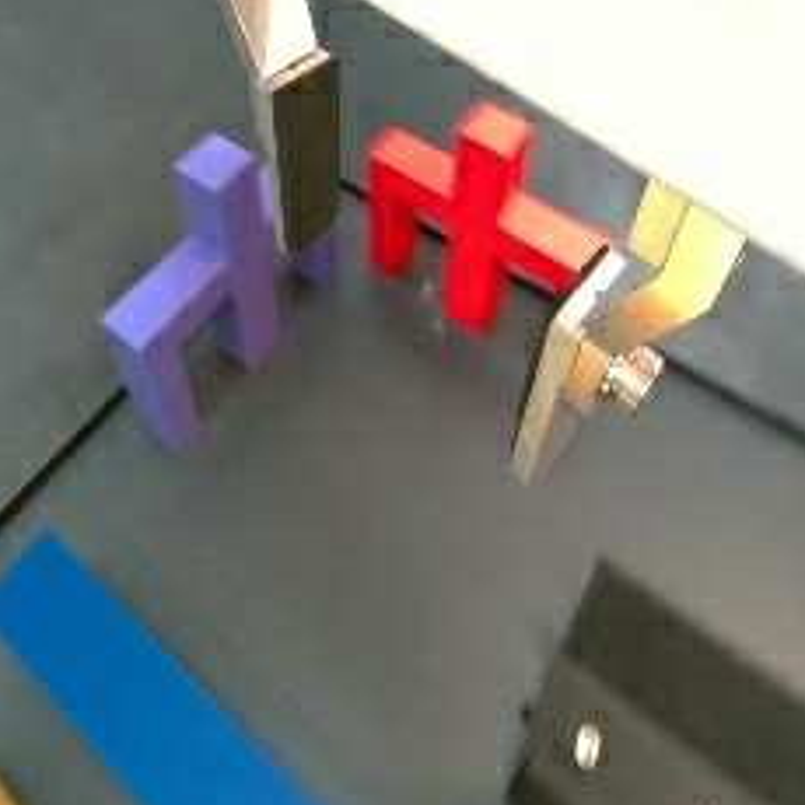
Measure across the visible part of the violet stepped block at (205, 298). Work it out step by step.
Real span: about 8.7 cm
Edges: (148, 271), (277, 332)
Apparent span = sqrt((277 - 148)^2 + (332 - 271)^2) = 143 px
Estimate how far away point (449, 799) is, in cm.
23.6
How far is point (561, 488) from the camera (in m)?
0.308
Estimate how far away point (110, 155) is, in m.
0.336
